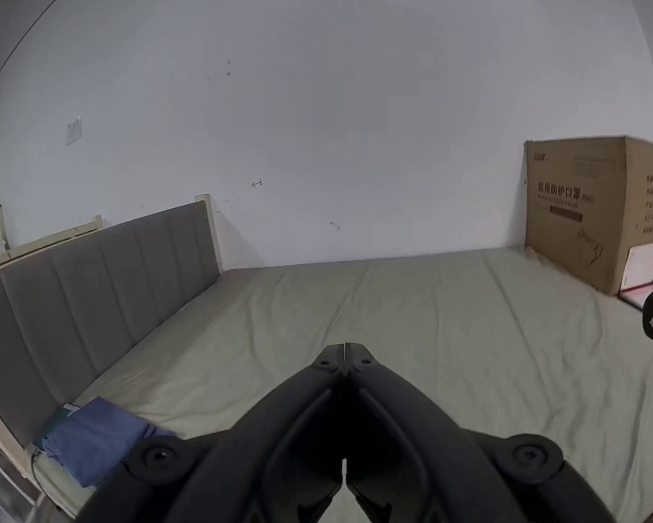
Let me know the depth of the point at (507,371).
44.2 cm.

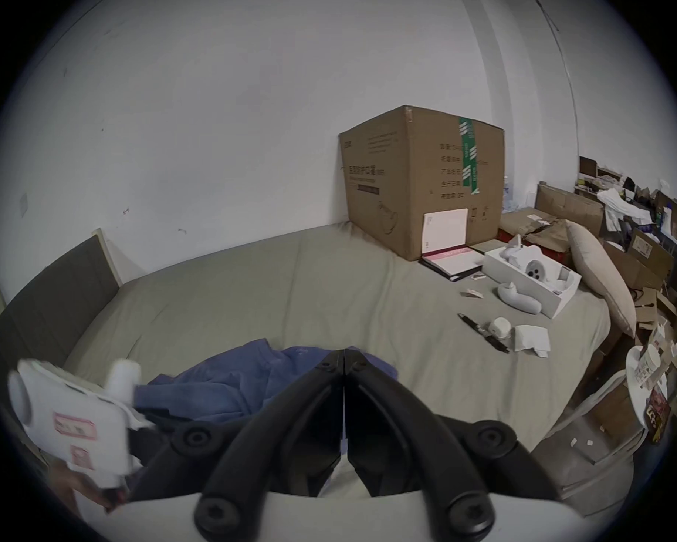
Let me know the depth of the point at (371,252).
76.3 cm.

